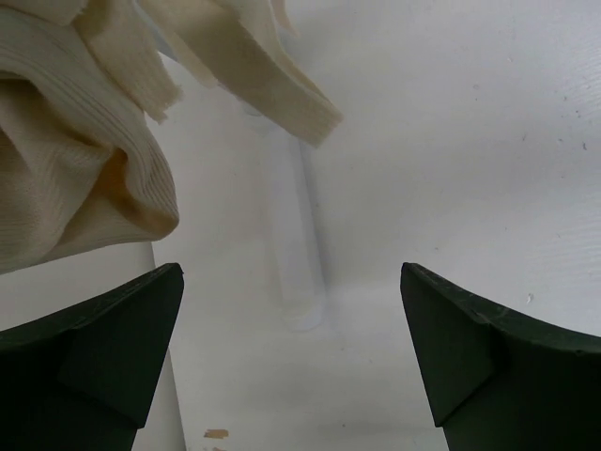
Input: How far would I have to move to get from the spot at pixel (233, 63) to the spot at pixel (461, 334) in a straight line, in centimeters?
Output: approximately 8.5 cm
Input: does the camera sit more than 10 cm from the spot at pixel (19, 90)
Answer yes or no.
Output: no
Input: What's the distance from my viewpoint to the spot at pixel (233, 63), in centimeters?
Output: approximately 8.0 cm
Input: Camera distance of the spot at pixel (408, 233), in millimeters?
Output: approximately 258 mm
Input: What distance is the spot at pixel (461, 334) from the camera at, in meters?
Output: approximately 0.093 m
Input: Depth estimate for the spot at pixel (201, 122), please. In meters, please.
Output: approximately 0.347 m
